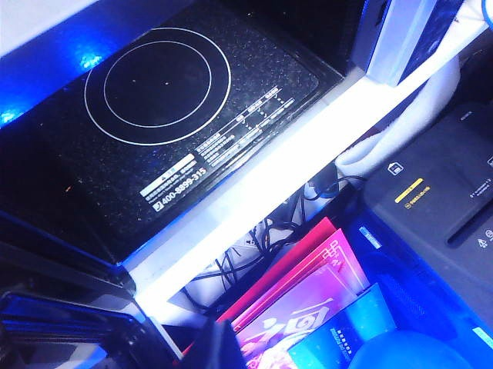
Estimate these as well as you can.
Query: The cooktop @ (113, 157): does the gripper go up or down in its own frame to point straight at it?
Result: Down.
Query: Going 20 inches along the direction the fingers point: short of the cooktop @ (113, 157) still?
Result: No.
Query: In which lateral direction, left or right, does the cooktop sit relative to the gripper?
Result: left
